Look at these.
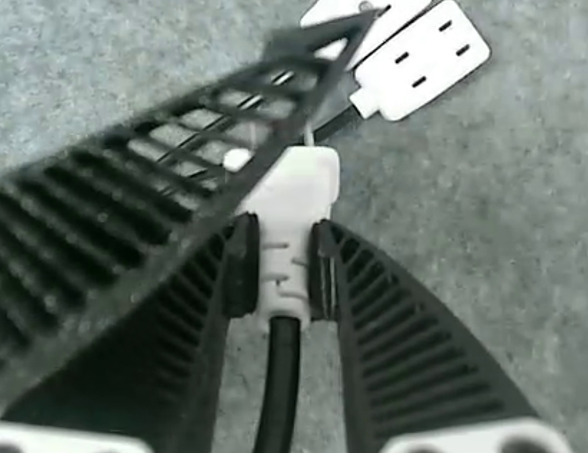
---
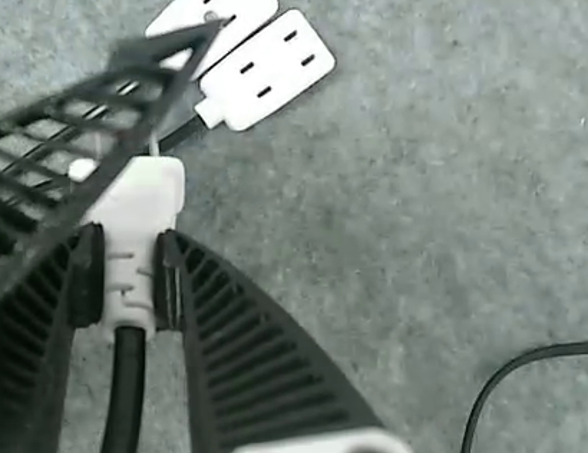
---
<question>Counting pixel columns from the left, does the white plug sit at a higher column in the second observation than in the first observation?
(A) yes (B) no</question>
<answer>B</answer>
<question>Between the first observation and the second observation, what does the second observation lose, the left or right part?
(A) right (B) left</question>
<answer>B</answer>
